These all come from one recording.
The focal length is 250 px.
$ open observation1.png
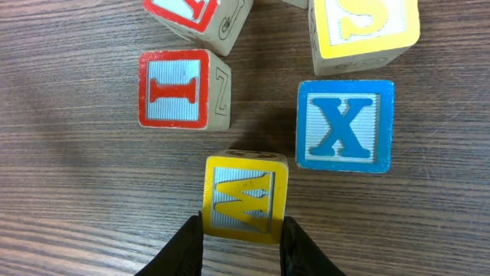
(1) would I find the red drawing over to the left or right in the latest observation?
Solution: left
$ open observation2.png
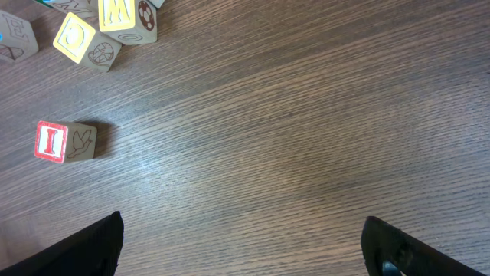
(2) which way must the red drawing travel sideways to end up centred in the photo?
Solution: right
